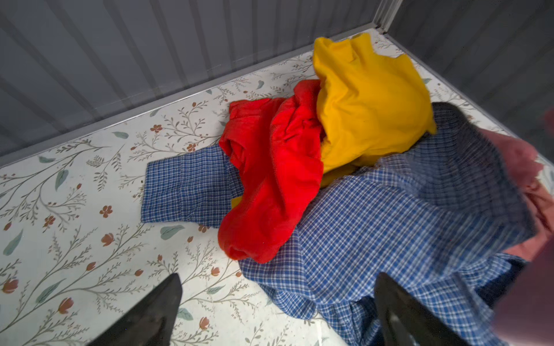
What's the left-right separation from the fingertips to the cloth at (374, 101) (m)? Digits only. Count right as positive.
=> 0.112
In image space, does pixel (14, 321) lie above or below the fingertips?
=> below
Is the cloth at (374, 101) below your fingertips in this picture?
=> no
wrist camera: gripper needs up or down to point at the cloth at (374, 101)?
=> up
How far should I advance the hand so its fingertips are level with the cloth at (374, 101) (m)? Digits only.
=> 0.166
